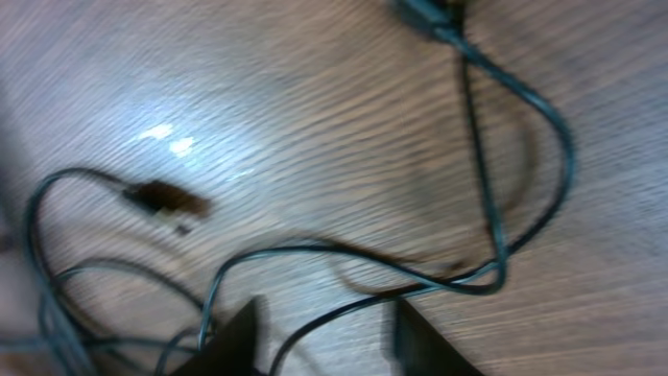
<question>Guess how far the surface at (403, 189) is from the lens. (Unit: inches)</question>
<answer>The estimated depth of the surface at (403, 189) from the camera is 4.9 in.</answer>
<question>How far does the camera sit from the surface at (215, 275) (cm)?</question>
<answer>The depth of the surface at (215, 275) is 16.3 cm.</answer>
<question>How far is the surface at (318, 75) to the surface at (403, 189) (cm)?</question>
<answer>The distance of the surface at (318, 75) from the surface at (403, 189) is about 5.0 cm.</answer>
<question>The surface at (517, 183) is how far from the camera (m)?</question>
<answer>The camera sees the surface at (517, 183) at a depth of 0.114 m.</answer>
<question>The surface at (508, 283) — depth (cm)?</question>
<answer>The surface at (508, 283) sits 13.0 cm from the camera.</answer>
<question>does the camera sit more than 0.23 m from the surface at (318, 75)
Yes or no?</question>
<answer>No.</answer>
